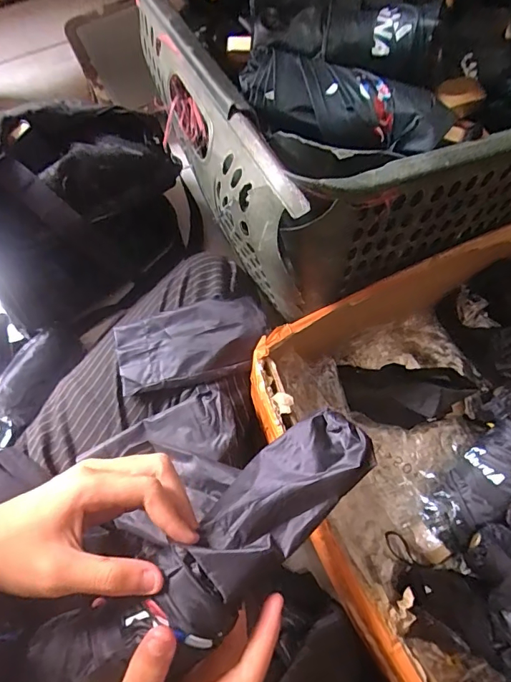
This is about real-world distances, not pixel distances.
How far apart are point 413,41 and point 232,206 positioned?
173 mm

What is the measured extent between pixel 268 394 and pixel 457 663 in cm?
34.6

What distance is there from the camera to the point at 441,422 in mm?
558

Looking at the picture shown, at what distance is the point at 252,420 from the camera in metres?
0.467

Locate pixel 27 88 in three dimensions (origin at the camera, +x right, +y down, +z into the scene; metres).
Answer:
(-0.435, -0.481, 0.862)

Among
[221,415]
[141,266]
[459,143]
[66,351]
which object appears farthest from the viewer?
[141,266]

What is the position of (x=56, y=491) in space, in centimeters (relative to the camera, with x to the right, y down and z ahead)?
(-11.7, 8.9, 26.6)

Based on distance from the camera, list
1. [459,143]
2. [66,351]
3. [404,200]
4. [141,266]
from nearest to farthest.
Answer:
[459,143], [404,200], [66,351], [141,266]

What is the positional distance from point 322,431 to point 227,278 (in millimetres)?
232

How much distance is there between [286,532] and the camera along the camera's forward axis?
0.294m

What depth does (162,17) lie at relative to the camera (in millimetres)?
361

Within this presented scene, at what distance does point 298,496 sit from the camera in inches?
12.01

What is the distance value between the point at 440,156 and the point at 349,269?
138mm

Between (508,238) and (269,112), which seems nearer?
(269,112)

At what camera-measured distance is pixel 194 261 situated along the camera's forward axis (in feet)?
1.761

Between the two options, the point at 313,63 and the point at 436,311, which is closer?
the point at 313,63

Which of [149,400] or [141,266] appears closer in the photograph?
[149,400]

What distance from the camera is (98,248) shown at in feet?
1.765

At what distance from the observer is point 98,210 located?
1.624 feet

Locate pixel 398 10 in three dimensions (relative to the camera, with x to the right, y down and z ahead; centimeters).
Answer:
(10.4, -23.9, 32.7)

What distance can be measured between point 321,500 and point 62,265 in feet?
1.341

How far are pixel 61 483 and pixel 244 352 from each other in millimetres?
241

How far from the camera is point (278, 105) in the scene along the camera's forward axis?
0.335 m
